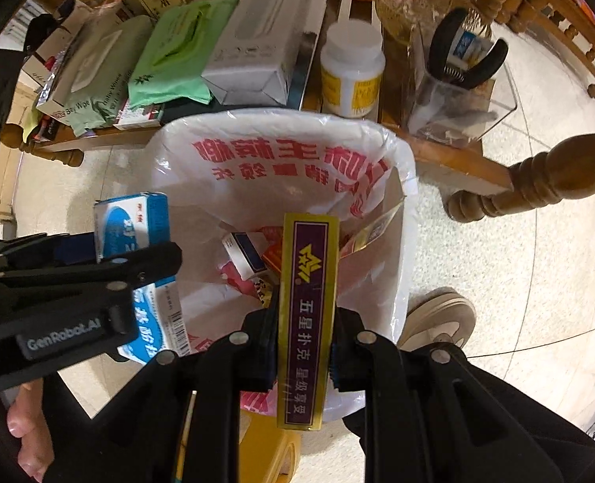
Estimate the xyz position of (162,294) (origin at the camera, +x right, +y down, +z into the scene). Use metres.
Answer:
(-0.073, 0.029, 0.115)

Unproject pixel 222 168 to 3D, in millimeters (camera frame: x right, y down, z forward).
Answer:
(-75, -73, 227)

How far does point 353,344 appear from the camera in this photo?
7.6 cm

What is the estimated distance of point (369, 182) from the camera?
17.7 cm

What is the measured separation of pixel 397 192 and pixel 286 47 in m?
0.137

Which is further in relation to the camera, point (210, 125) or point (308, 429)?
point (210, 125)

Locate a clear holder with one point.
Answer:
(465, 74)

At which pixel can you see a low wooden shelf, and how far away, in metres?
(453,157), 0.186 metres

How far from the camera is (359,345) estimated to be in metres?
0.073

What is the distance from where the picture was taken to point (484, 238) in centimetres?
33.8

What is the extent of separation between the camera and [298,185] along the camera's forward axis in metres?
0.254

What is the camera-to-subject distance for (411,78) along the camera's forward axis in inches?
5.72

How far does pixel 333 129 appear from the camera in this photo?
0.153 metres

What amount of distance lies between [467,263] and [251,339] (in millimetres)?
406

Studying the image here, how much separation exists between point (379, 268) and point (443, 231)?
266mm

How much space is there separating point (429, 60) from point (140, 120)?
0.932 ft

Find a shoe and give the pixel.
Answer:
(437, 318)

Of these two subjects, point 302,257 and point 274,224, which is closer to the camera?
point 302,257

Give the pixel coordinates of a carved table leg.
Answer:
(540, 181)

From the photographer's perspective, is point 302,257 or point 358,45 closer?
point 302,257

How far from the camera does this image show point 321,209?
280 millimetres
